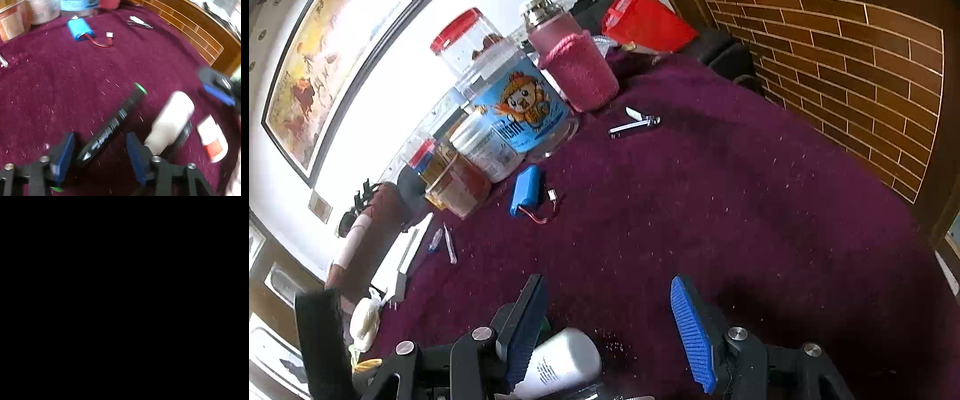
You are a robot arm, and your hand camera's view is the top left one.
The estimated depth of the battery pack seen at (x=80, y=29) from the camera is 19.2 centimetres.
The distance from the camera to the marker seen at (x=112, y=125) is 12.2 centimetres.
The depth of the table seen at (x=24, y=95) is 12.7 centimetres.
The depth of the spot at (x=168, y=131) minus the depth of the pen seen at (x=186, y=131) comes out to -2.0 centimetres.
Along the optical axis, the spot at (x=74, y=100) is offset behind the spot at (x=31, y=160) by 4.7 centimetres.
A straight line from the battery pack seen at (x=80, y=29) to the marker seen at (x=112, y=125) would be 17.6 centimetres long.
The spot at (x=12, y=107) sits 11.4 centimetres from the camera.
